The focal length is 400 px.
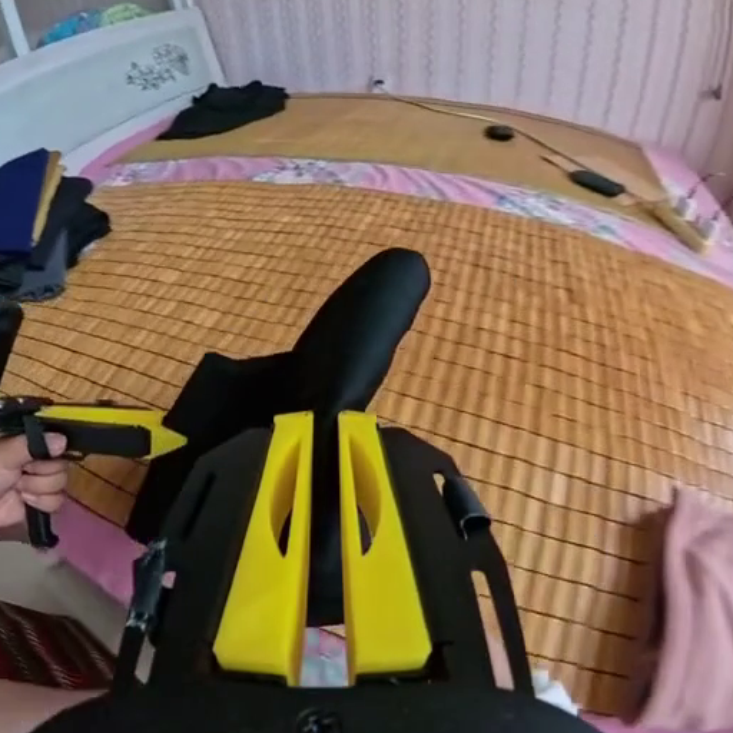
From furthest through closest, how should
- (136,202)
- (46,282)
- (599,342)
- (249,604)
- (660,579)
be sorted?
(136,202)
(46,282)
(599,342)
(660,579)
(249,604)

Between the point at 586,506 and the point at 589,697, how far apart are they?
0.606 ft

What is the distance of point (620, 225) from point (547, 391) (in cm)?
57.3

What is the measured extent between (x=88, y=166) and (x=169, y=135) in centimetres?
34.0

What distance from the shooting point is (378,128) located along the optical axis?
3.951 ft

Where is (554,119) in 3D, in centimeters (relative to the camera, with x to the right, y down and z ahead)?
(75.7, -98.6, 136.8)

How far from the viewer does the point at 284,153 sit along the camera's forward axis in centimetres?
106.5

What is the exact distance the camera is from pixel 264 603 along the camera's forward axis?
6.0cm

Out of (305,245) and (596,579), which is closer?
(596,579)

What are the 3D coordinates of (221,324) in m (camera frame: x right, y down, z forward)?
(-0.211, -0.065, 0.564)

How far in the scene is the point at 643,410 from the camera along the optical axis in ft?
1.45

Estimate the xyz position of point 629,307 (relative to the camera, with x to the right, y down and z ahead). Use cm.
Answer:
(42.3, -10.4, 57.8)

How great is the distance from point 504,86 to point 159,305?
5.402 ft

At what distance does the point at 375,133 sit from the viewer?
1.16m

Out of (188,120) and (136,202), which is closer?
(136,202)

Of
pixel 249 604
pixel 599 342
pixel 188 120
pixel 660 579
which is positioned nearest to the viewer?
pixel 249 604

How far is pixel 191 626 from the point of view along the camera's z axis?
5.4cm

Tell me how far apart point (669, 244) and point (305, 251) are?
30.53 inches

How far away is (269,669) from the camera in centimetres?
5.1

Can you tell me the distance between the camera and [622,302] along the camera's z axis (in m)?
0.58

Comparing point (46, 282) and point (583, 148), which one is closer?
point (46, 282)

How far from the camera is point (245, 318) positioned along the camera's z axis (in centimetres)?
56.9

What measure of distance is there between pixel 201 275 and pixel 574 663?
2.426ft
